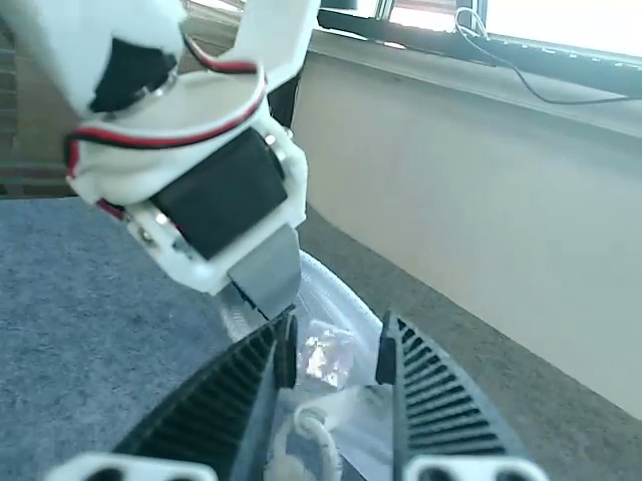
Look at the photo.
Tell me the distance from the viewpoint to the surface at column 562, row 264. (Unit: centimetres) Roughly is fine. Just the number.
48
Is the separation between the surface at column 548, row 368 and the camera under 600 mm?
yes
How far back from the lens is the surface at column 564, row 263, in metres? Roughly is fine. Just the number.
0.48
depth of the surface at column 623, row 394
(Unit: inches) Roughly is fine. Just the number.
17
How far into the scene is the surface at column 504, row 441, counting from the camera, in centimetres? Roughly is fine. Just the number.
8
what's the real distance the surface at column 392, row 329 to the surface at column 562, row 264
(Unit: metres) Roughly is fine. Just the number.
0.42
